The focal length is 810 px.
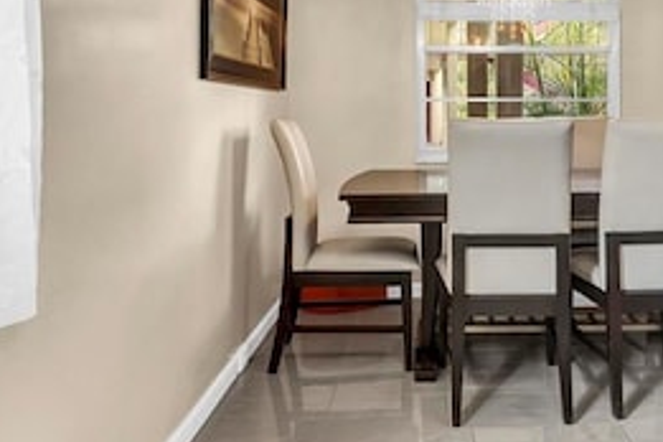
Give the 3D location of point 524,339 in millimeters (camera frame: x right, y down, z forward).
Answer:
(945, 564, 3935)

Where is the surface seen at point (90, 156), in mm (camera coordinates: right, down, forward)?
(-582, -171, 2126)

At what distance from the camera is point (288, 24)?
16.1ft

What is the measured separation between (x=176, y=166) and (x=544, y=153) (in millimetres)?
1283

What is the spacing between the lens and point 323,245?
3.75 m

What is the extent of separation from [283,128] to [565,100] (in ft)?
7.02

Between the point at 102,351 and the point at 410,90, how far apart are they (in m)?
3.14

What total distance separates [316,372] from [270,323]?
2.61 ft

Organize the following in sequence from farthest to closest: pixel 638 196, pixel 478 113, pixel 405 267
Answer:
pixel 478 113 → pixel 405 267 → pixel 638 196

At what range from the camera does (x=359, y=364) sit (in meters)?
3.70

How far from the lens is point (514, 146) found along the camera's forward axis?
2.86m

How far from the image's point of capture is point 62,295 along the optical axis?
2.00m

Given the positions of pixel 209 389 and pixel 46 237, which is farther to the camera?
pixel 209 389

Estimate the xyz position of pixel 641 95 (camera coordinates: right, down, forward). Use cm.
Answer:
(196, -79, 485)

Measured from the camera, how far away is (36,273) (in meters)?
1.70

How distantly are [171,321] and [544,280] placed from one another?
1.31m

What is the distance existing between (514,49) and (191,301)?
113 inches

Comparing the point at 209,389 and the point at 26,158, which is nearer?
the point at 26,158

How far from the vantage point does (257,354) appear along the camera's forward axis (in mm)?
3972

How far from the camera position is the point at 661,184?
114 inches

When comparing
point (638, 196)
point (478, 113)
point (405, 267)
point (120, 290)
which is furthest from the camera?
point (478, 113)

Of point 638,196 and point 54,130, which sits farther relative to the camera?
point 638,196

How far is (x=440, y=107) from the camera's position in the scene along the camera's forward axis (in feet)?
16.5
